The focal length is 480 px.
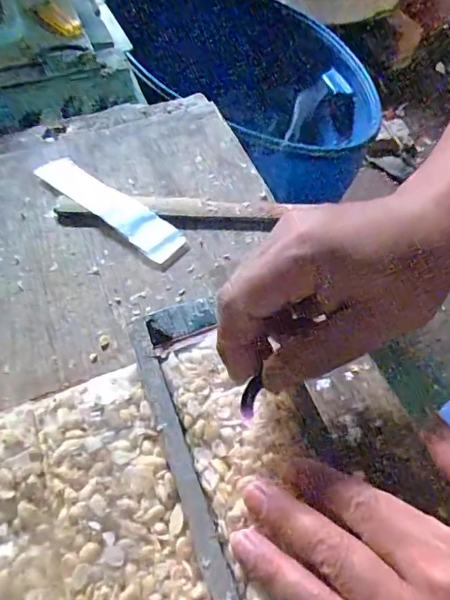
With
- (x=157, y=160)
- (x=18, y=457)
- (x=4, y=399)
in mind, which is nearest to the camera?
(x=18, y=457)

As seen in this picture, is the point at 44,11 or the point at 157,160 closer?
the point at 157,160

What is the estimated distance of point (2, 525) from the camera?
0.237 m

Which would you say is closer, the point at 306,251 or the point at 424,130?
the point at 306,251

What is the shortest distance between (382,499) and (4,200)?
365 millimetres

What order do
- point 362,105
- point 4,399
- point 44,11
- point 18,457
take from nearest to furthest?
point 18,457 < point 4,399 < point 44,11 < point 362,105

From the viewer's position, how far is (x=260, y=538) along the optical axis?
222 mm

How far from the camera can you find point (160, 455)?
0.258 meters

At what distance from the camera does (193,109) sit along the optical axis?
47.5 cm

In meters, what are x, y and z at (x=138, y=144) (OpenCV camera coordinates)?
(-0.079, -0.143, 0.441)

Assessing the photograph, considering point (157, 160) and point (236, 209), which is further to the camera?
point (157, 160)

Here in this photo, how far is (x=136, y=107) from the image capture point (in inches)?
19.17

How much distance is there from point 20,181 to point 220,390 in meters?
0.276

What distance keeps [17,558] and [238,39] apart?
102.1 centimetres

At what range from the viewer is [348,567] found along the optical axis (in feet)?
0.633

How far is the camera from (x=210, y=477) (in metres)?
0.251

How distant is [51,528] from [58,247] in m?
0.213

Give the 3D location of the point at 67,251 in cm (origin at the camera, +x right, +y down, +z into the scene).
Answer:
(-12.3, -3.8, 37.6)

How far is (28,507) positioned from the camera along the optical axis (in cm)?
24.0

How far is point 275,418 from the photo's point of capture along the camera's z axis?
26.4 cm

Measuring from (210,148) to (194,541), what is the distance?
1.089 feet

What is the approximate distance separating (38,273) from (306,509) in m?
0.261

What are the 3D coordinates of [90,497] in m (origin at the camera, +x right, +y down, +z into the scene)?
(-0.069, 0.100, 0.244)
